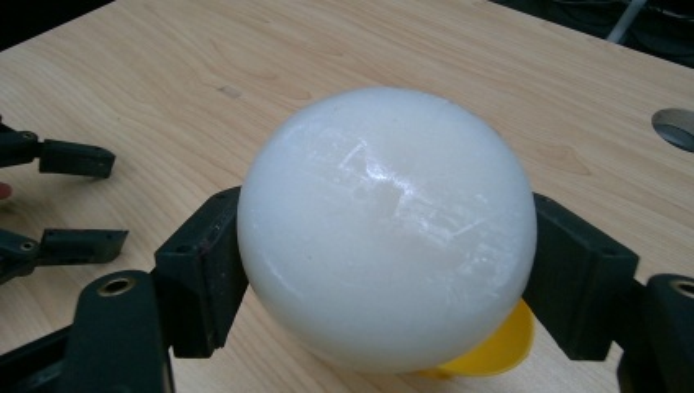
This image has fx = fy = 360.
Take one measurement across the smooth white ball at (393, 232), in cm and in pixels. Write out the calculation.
Real span ≈ 6.2 cm
Edges: (264, 145), (510, 310)
Span in the image = √((510 - 264)² + (310 - 145)²) = 296 px
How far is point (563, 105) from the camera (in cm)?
29.1
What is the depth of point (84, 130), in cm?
28.8
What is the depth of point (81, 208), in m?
0.245
